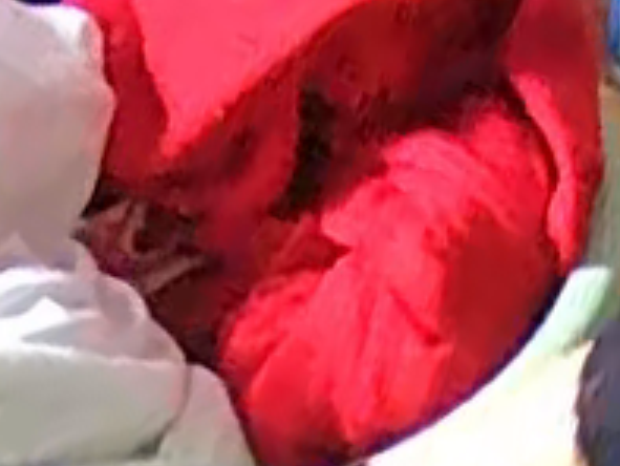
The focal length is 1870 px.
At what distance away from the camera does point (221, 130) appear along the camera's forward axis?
0.732m

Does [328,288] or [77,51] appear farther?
[77,51]

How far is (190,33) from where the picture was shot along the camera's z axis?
2.423ft

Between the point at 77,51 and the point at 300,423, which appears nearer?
the point at 300,423

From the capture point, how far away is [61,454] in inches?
25.60

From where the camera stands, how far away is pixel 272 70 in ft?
2.352

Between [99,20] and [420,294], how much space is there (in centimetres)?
19.4

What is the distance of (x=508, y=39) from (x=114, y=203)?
0.563 ft

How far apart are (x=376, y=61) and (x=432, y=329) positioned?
4.44 inches

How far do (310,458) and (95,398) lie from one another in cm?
8.2

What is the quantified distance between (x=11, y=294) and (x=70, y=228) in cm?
8.0

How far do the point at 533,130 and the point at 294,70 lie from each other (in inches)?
3.75

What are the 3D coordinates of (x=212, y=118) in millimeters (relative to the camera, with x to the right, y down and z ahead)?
(-38, -45, 731)

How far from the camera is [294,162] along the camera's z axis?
73.3 cm

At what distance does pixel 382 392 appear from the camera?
66.0 cm

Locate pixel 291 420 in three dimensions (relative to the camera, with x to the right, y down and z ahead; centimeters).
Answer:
(-0.7, 6.8, 68.1)

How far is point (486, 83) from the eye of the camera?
0.707m

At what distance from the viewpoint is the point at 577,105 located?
700 mm

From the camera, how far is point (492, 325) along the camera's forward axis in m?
0.654

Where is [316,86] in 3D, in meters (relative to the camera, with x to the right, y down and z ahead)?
(0.002, -0.056, 0.717)
